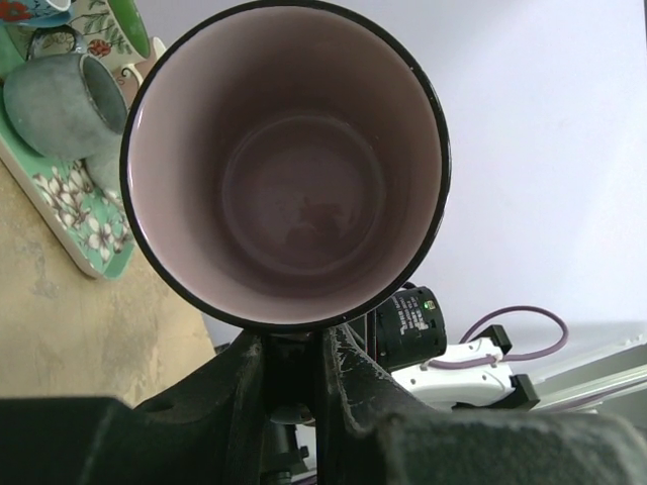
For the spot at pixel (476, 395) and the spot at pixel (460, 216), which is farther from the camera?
The spot at pixel (460, 216).

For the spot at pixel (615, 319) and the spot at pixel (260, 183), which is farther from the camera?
The spot at pixel (615, 319).

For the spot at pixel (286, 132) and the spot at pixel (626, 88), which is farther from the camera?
The spot at pixel (626, 88).

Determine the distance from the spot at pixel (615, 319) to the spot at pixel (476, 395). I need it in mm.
Approx. 655 millimetres.

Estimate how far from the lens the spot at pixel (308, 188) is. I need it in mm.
Approx. 161 millimetres.

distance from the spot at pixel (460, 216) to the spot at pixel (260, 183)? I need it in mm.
Approx. 727 millimetres.

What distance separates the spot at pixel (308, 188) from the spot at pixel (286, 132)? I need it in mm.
Approx. 21 millimetres.

